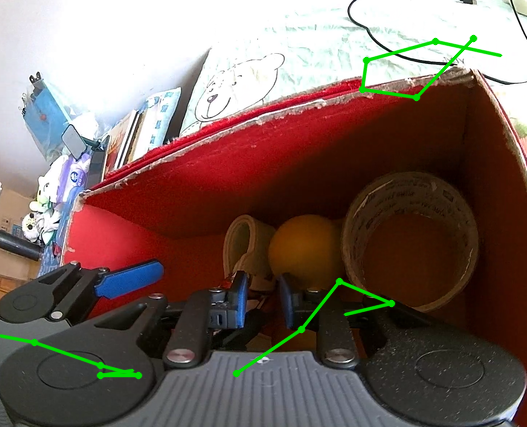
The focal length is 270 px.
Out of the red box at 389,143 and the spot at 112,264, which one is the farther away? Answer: The spot at 112,264
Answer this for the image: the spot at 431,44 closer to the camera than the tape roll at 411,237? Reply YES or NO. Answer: NO
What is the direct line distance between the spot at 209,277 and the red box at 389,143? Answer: About 8.0 inches
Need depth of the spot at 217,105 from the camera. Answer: About 14.5 inches
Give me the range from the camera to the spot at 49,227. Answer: About 23.5 inches
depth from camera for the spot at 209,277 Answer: About 10.1 inches
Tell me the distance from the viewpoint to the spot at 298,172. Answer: About 6.1 inches
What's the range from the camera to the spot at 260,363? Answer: About 2.1 inches
